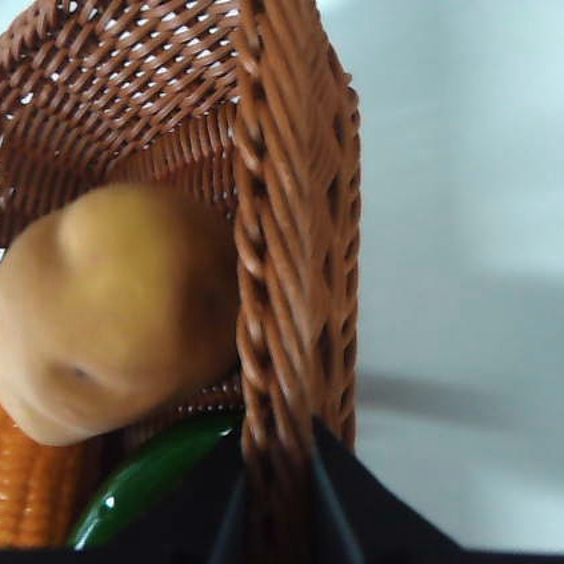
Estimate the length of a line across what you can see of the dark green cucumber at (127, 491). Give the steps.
Physical size: about 6.4 cm
Endpoints: (66, 541), (229, 410)
Size in pixels = sqrt((229 - 66)^2 + (541 - 410)^2) = 209 px
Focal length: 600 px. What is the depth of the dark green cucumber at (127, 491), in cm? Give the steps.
Depth = focal length * physical size / size in pixels = 600 * 6.4 / 209 = 18.4 cm
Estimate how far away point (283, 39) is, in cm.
11.7
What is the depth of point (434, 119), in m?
0.238
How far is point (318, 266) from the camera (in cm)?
11.9
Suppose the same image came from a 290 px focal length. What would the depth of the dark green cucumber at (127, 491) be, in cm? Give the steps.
Depth = focal length * physical size / size in pixels = 290 * 6.4 / 209 = 8.9 cm
